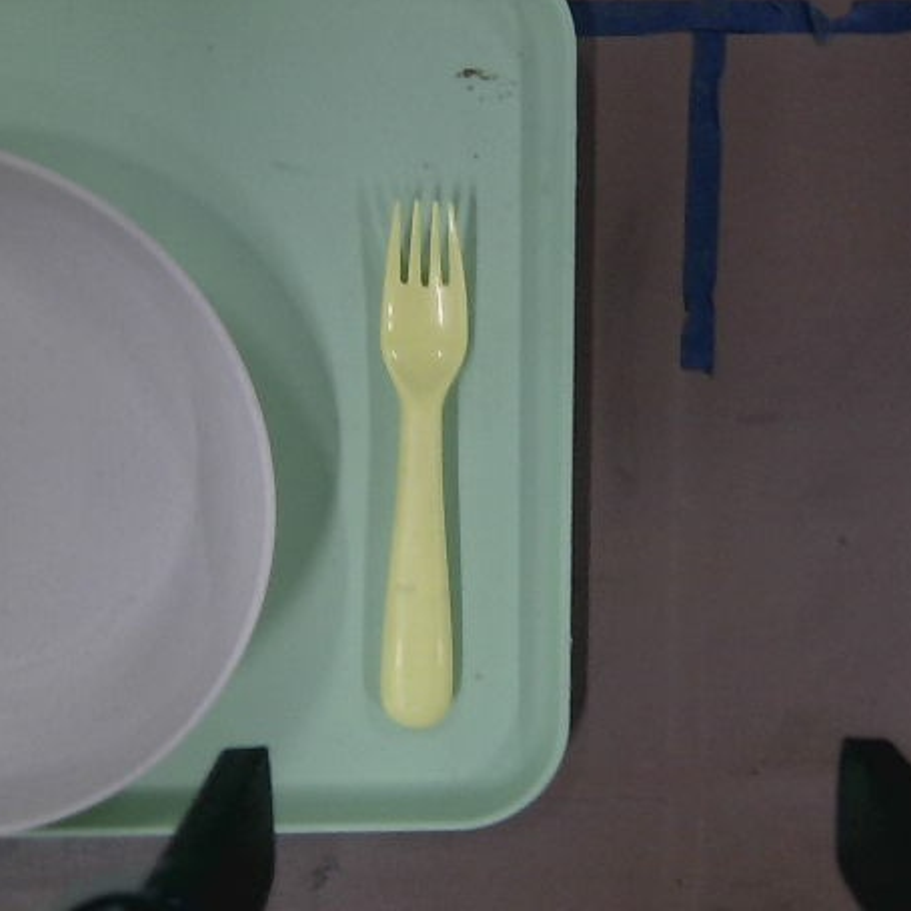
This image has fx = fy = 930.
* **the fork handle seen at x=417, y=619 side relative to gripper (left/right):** left
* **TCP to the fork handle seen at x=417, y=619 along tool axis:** 12.2 centimeters
